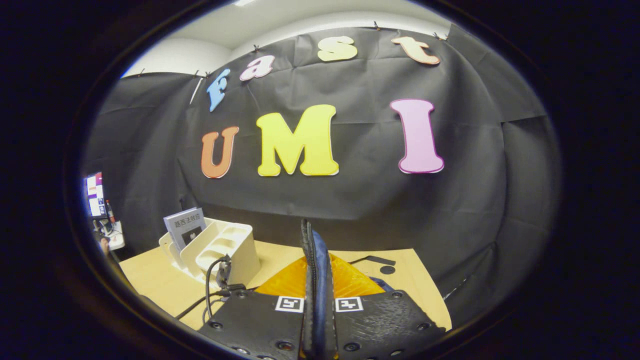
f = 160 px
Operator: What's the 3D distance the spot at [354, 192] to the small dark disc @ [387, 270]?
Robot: 0.342 meters
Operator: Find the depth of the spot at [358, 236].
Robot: 0.597 meters
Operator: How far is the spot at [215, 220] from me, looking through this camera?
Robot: 0.502 meters
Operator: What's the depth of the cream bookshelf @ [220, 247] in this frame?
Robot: 0.403 meters
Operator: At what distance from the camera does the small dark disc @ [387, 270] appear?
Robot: 0.485 meters
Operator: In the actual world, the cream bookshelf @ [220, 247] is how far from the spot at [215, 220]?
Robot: 0.144 meters
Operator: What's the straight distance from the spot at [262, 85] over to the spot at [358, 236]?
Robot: 0.908 meters
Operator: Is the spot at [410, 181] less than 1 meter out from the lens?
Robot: yep
